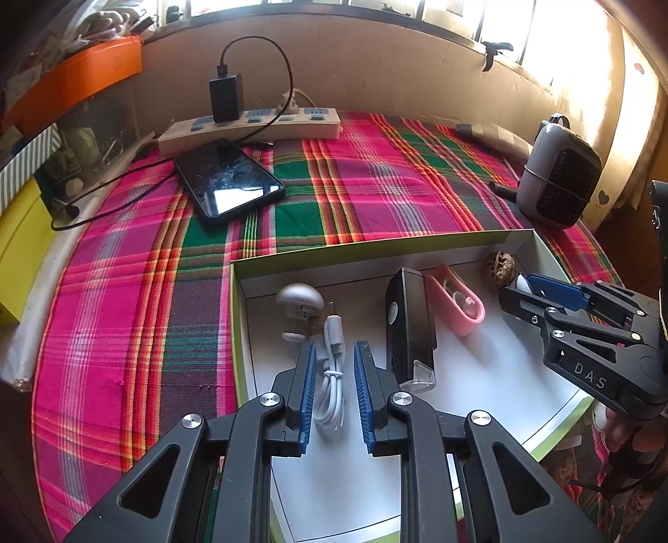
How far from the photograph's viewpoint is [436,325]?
0.498ft

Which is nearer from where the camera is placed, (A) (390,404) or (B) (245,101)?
(A) (390,404)

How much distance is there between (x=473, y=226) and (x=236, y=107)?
0.32 meters

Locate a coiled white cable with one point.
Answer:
[332,376]

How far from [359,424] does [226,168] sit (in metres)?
0.25

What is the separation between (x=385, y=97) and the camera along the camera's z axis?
395 mm

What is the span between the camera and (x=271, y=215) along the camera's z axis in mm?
196

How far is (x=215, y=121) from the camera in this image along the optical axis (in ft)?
0.89

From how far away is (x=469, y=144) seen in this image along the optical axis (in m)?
0.38

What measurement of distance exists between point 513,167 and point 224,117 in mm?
478

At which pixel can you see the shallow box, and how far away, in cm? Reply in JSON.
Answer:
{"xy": [376, 247], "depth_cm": 14.4}

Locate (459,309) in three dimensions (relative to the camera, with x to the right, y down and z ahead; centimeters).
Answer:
(7.4, 1.5, 13.9)

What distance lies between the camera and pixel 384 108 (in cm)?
41.2

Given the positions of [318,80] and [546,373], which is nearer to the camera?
[546,373]

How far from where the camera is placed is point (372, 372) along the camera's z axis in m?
0.09

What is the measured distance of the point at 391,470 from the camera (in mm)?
101

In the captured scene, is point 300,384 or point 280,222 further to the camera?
point 280,222

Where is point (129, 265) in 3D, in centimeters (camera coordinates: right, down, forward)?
(-16.4, -1.5, 15.8)

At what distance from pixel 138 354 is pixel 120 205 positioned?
190 millimetres

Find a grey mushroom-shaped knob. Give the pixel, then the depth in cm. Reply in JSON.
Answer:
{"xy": [299, 298], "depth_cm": 12.9}
